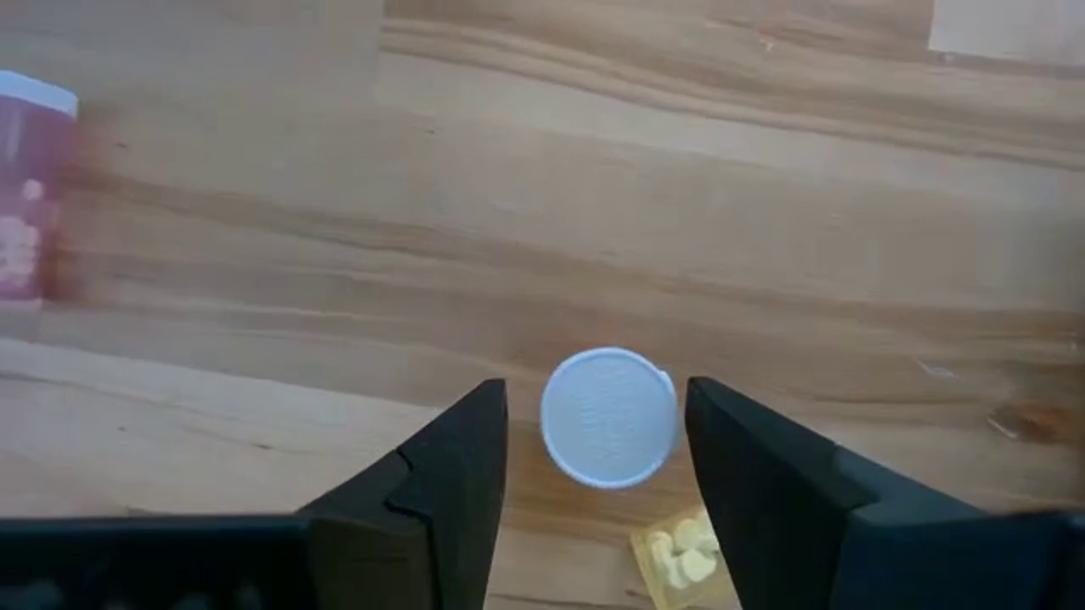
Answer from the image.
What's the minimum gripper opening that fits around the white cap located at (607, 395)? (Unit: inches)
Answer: About 1.1 in.
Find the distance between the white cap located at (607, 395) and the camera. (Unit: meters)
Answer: Roughly 0.111 m.
